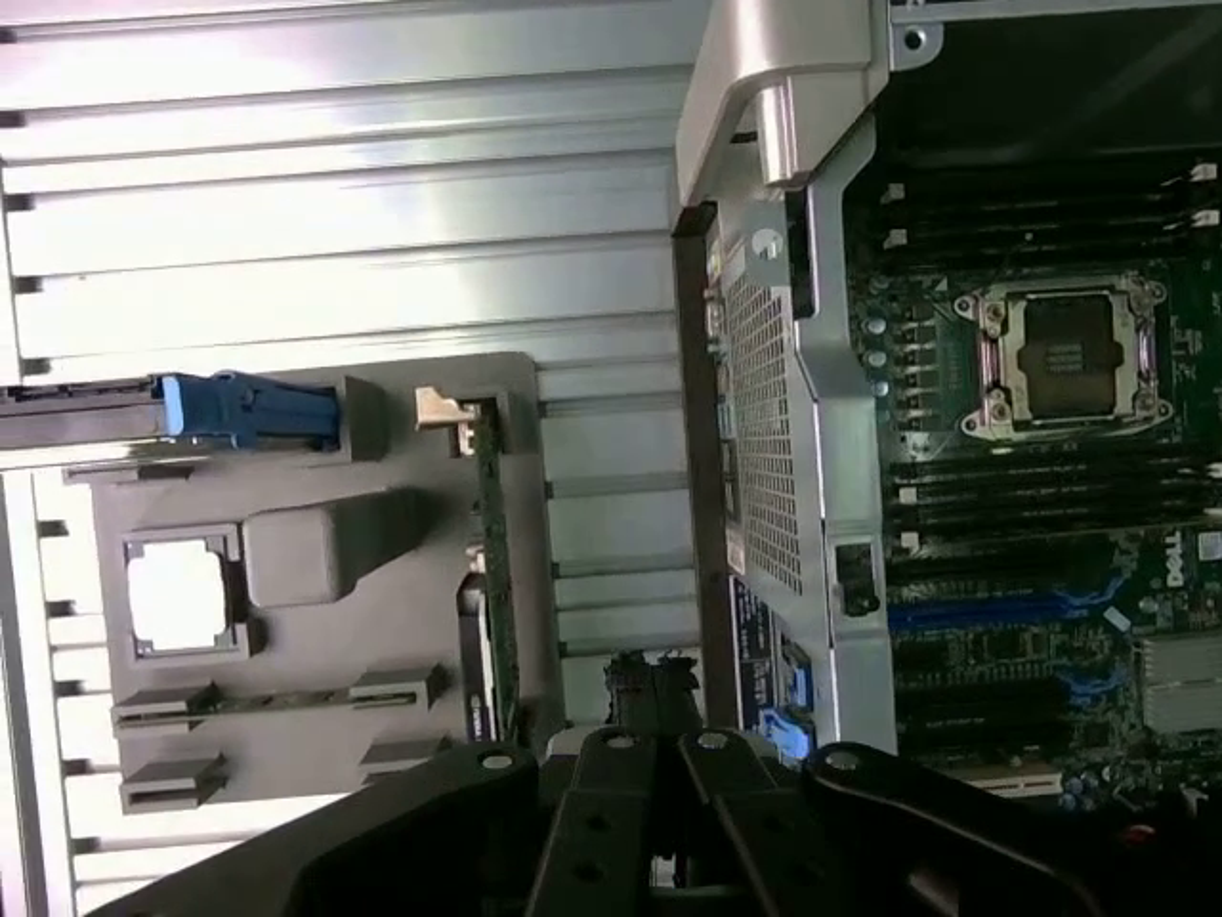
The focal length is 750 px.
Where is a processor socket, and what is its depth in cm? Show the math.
Location: (1066, 344)
Endpoints: (981, 362), (1154, 353)
Apparent span = √((1154 − 981)² + (362 − 353)²) = 173 px
Actual span ≈ 8.4 cm
Depth = focal length × actual span / apparent span = 750 × 8.4 / 173 = 36.4 cm
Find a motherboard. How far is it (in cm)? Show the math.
Location: (1037, 306)
Endpoints: (1032, 167), (1057, 805)
Apparent span = √((1057 − 1032)² + (805 − 167)²) = 638 px
Actual span ≈ 30.3 cm
Depth = focal length × actual span / apparent span = 750 × 30.3 / 638 = 35.6 cm
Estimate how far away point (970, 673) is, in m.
0.36
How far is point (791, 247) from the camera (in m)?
0.22
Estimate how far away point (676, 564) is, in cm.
37.4
